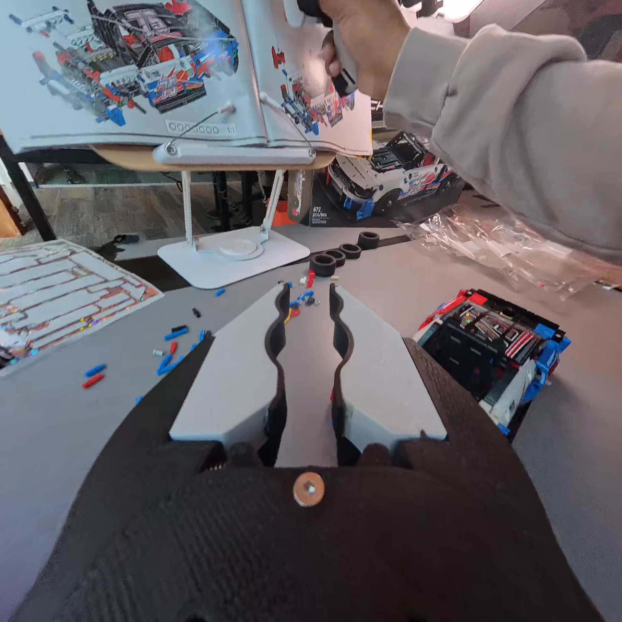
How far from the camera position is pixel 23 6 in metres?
0.218

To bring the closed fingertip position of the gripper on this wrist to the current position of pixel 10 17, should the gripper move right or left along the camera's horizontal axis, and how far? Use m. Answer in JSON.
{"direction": "left", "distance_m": 0.249}

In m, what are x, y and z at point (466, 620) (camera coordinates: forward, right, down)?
(0.037, 0.022, 0.044)

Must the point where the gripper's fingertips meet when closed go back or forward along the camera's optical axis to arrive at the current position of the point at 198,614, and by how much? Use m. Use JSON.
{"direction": "back", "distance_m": 0.116}

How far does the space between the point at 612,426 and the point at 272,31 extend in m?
0.568

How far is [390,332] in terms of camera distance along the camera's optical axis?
9.7cm

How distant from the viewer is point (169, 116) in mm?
280

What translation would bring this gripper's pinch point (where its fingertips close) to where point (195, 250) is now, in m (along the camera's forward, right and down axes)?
(0.283, -0.192, -0.086)

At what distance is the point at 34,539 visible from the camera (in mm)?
150

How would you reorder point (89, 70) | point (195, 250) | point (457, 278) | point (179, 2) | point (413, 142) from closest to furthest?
point (89, 70) → point (179, 2) → point (195, 250) → point (457, 278) → point (413, 142)

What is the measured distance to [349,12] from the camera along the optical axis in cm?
24.3

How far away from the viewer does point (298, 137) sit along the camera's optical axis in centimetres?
36.2

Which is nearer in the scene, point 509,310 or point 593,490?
point 593,490

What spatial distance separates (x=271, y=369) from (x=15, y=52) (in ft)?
1.195

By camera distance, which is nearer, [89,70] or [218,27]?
[89,70]

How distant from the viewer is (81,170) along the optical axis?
3.189m

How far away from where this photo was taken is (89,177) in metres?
3.096

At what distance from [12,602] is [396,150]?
0.712 m

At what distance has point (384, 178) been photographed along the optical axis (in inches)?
22.56

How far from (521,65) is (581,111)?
5.9 centimetres

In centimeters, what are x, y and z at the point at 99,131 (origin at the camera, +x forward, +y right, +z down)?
(25.2, -20.3, -17.3)

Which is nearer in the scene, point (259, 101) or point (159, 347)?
point (159, 347)

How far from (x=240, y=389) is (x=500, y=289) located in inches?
20.36

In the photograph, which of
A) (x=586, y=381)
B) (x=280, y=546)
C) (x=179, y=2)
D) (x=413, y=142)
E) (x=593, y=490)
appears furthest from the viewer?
(x=413, y=142)

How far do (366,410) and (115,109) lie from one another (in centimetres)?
35.6

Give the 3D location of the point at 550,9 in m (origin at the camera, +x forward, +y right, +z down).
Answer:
(0.442, 0.405, -0.510)

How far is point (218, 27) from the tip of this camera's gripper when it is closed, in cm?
33.7
